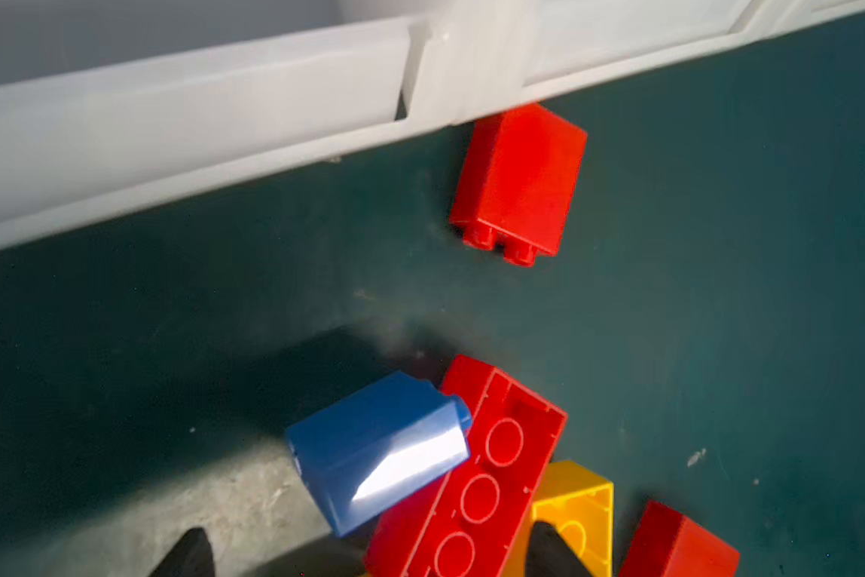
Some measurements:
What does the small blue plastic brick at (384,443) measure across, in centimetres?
2.8 cm
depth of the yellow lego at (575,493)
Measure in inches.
6.0 in
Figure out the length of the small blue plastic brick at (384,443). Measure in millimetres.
41 mm
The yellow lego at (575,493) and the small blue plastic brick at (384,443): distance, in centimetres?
7.2 cm
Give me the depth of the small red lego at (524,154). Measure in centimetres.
15.0 cm
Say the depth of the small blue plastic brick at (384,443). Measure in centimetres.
12.1 cm
